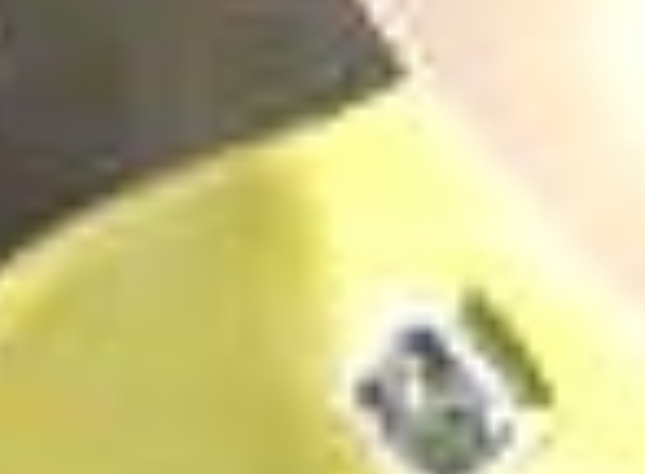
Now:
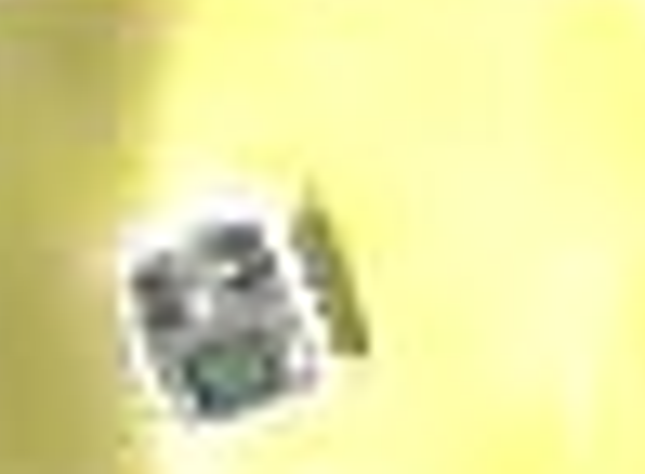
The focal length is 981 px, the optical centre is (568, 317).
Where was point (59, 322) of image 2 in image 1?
[312, 440]
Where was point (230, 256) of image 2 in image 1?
[416, 353]
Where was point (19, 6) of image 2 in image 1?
[200, 216]
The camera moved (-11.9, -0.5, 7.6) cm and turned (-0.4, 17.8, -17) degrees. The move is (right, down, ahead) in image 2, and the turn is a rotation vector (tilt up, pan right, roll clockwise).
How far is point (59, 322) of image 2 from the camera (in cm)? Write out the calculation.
Same point in image 1: (312, 440)
Lens distortion: too large to triangulate
Depth ≈ 63.4 cm
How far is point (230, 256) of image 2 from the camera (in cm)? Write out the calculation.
Same point in image 1: (416, 353)
Lens distortion: too large to triangulate
Depth ≈ 60.8 cm
